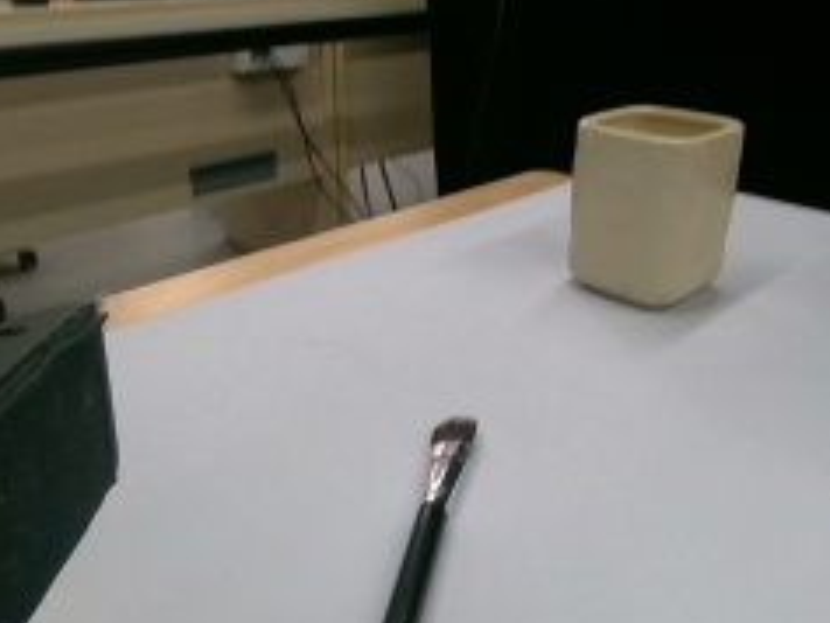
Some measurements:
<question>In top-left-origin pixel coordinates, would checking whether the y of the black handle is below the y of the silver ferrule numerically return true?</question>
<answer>No.</answer>
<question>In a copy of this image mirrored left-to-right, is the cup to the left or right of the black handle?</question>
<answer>Left.</answer>
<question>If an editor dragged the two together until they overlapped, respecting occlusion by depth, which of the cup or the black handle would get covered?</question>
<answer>The cup.</answer>
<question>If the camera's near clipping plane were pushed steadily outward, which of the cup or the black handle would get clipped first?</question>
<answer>The black handle.</answer>
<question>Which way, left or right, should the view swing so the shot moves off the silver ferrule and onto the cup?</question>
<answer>Right.</answer>
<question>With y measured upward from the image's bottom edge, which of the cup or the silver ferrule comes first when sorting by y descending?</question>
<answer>The cup.</answer>
